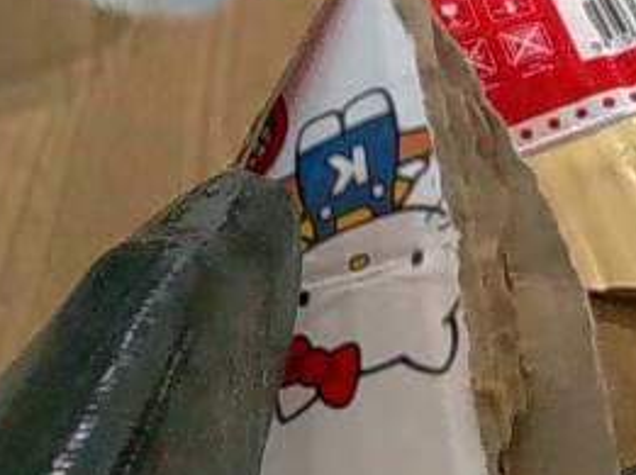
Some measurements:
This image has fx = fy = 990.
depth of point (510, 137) 4.9 in.
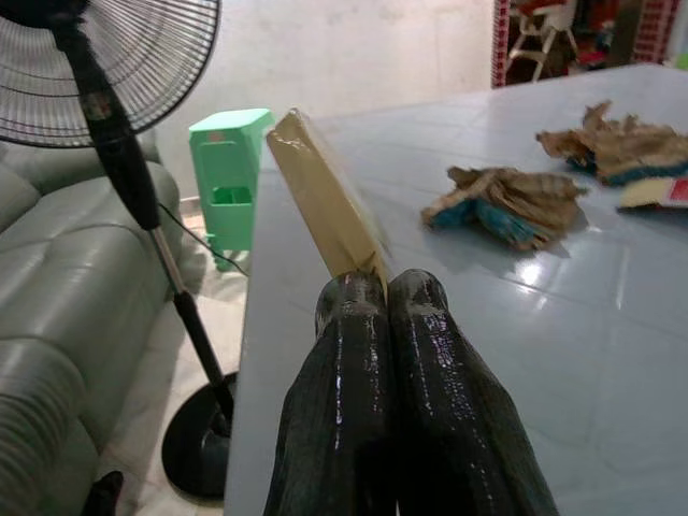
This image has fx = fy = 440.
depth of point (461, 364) 2.6 in.
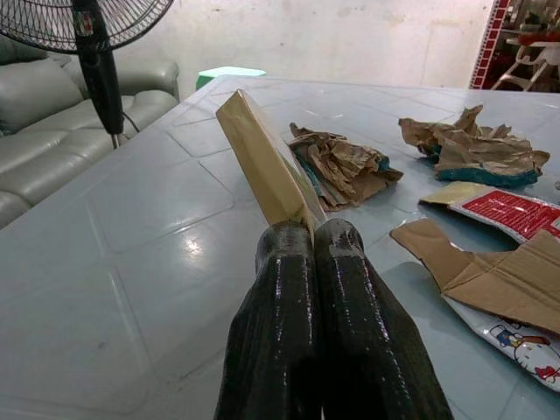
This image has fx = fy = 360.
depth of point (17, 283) 8.4 in.
